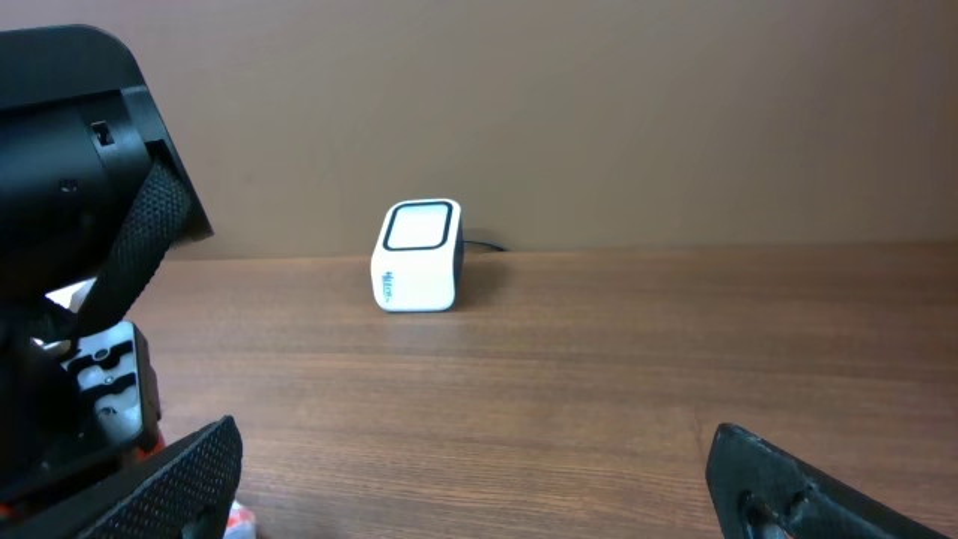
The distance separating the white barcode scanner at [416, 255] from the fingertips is 16.6 inches.
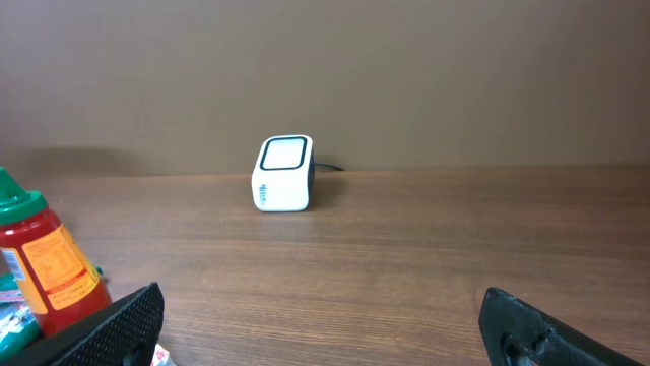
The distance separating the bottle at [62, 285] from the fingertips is 12.7 inches.
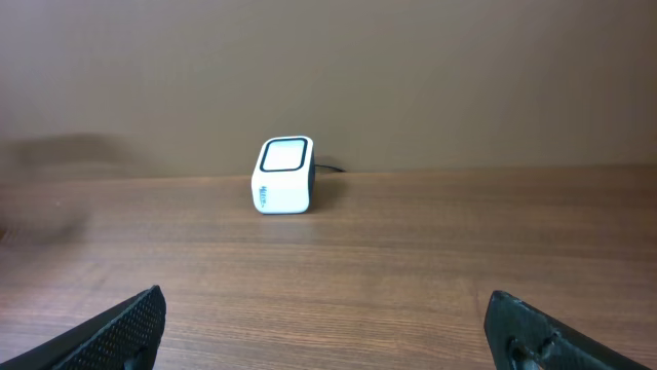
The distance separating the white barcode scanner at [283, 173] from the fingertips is 16.7 inches.
